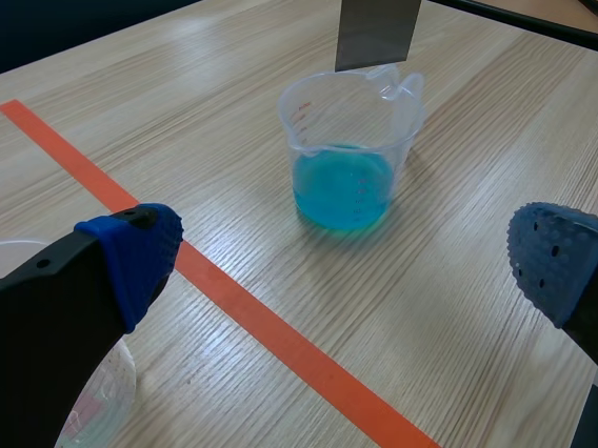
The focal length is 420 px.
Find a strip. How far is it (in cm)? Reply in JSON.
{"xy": [380, 422], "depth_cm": 22.2}
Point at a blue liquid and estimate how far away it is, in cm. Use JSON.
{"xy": [341, 187], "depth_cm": 28.1}
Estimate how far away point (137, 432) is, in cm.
21.8
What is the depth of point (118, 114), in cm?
41.3
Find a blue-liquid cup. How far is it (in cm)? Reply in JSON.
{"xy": [353, 122], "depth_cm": 32.6}
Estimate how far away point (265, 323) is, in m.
0.260
